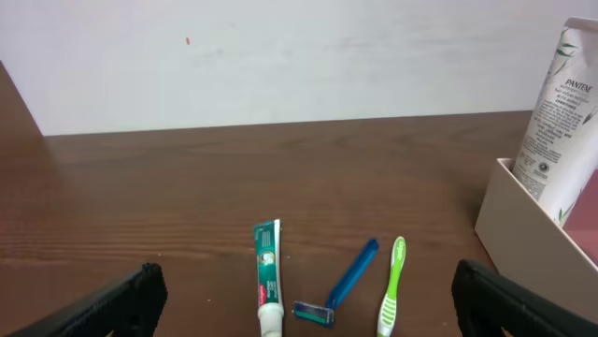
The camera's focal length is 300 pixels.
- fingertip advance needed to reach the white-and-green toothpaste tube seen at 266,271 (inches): 5.5
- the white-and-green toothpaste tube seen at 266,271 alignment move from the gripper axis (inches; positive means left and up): 1.2, -5.4
